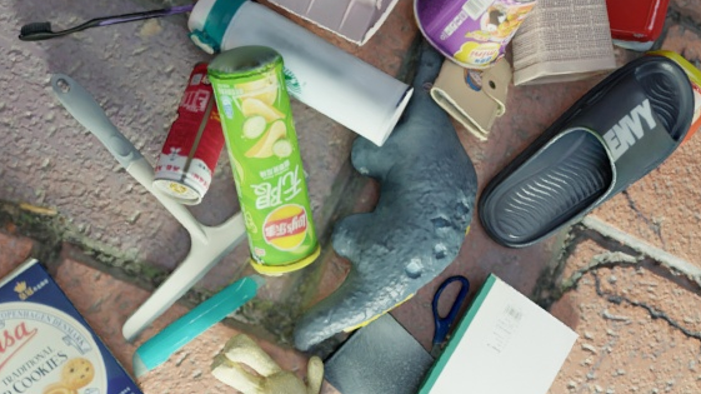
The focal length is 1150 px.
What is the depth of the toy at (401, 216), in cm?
117.9
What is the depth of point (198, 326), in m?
1.151
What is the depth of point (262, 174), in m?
1.068
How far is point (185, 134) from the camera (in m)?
1.084
